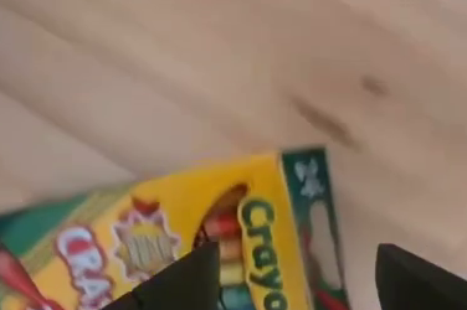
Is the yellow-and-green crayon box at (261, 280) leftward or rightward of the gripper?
left

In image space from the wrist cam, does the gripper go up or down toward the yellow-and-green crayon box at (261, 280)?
down

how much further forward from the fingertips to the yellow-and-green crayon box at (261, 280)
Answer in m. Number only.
0.014

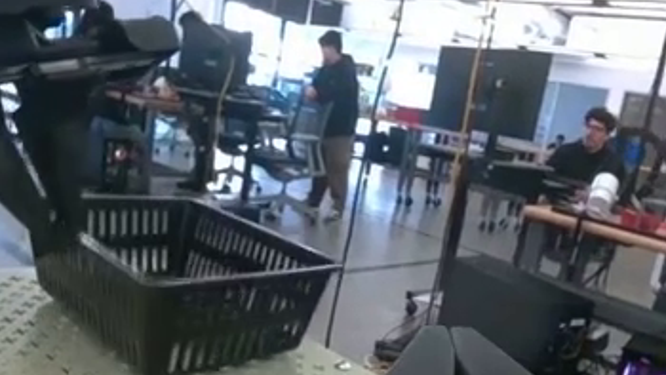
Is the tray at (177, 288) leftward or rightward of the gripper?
left

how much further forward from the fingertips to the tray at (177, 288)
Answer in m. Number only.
0.130

